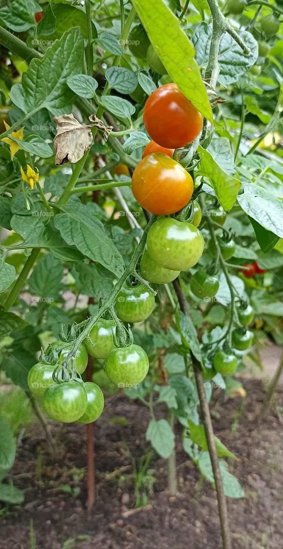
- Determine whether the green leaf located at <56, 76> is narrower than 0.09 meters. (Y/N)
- Y.
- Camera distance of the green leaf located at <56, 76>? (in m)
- 0.373 meters.
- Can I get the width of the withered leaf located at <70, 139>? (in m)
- 0.022 meters.
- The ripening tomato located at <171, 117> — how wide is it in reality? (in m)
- 0.032 meters.
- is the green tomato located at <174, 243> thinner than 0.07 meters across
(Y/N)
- Y.
